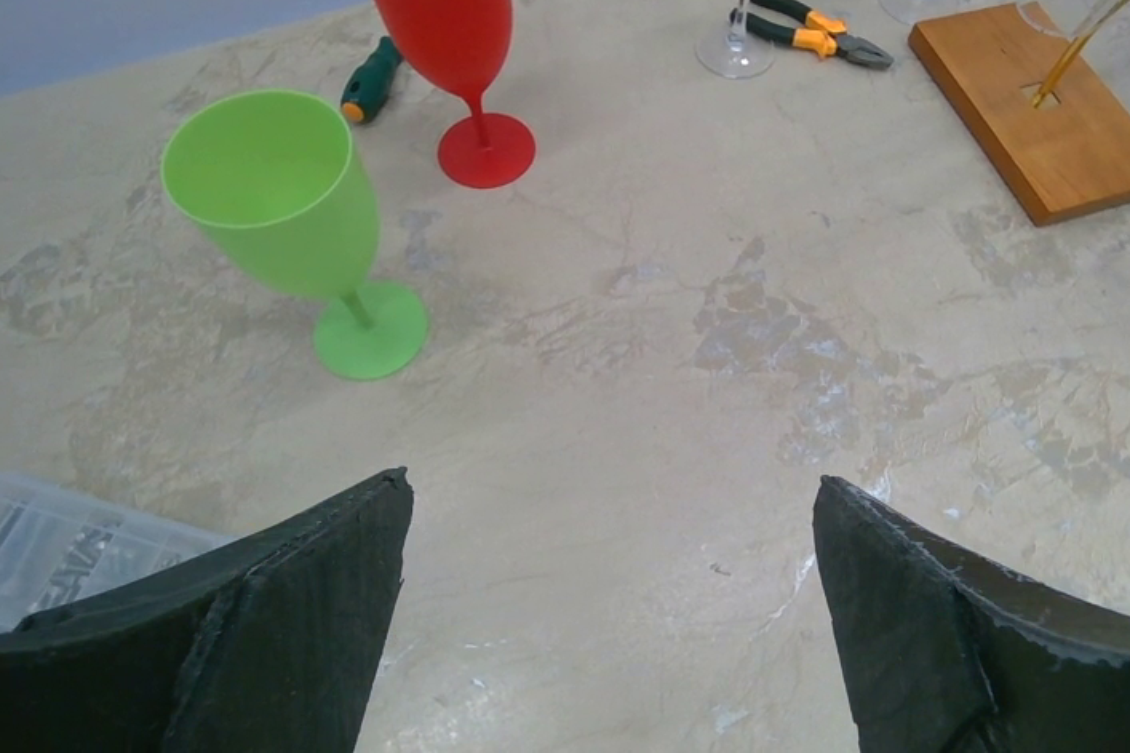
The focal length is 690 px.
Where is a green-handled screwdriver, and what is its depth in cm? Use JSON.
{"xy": [373, 77], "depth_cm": 52.6}
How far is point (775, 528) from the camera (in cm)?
41.4
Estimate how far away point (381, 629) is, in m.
0.13
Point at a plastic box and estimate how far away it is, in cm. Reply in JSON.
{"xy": [58, 545], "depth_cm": 35.8}
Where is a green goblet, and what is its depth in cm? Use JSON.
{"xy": [259, 170], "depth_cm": 35.2}
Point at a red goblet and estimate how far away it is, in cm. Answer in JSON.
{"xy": [448, 21], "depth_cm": 38.6}
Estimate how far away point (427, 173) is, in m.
0.52
